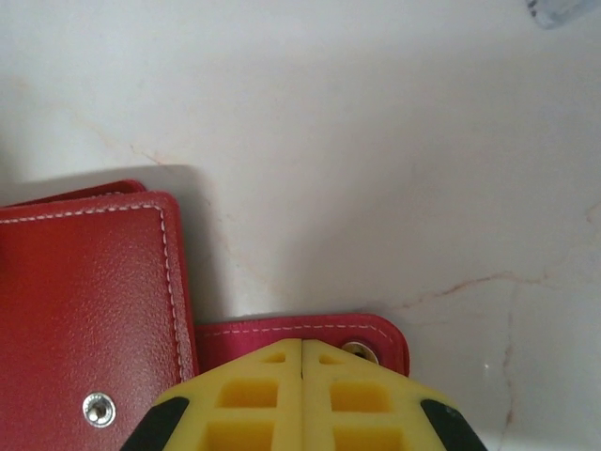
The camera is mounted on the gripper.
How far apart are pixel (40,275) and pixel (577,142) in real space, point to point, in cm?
12.7 cm
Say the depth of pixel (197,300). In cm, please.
9.9 cm
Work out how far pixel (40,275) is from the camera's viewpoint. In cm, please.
9.2 cm
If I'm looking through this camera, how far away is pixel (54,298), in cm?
9.3 cm
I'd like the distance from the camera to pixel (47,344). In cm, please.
9.5 cm
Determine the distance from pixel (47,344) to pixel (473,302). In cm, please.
10.7 cm
